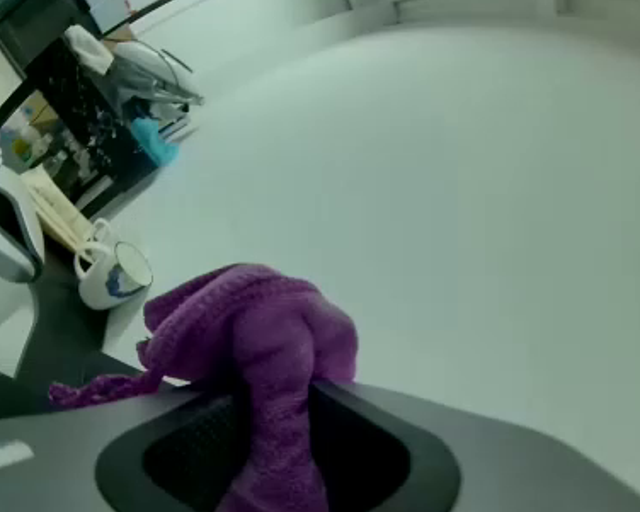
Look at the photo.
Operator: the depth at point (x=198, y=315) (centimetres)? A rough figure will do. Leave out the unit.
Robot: 9
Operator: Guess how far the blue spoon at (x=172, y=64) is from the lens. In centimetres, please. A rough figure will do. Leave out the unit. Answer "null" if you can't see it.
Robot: null
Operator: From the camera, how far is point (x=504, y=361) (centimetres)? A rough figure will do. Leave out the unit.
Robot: 15
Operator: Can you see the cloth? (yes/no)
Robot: yes
